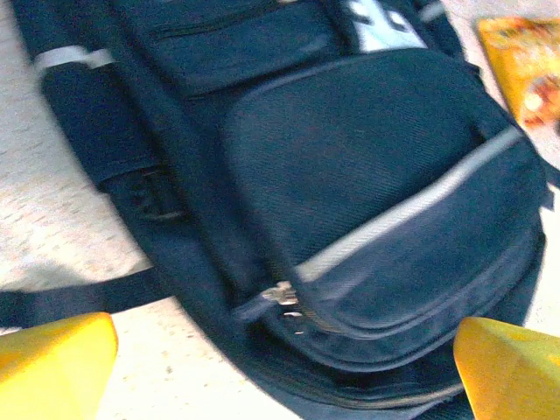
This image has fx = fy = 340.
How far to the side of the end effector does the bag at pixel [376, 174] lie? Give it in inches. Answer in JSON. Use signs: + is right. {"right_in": 2.2}
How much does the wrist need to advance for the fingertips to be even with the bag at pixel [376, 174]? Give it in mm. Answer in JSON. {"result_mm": 127}
